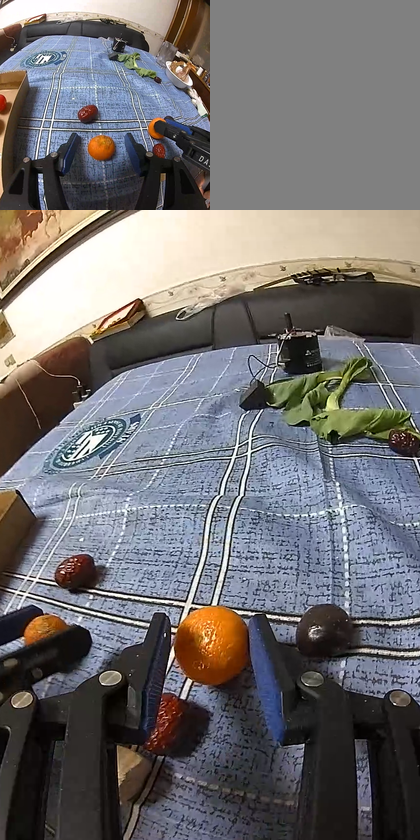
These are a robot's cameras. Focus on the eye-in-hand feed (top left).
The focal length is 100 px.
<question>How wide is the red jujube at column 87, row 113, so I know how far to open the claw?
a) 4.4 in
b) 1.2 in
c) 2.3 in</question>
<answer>b</answer>
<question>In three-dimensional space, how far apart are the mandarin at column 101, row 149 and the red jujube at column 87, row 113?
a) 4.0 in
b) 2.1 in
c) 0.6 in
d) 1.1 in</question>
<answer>b</answer>
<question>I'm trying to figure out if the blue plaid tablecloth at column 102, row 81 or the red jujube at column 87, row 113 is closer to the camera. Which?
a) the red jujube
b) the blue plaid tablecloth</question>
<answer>a</answer>
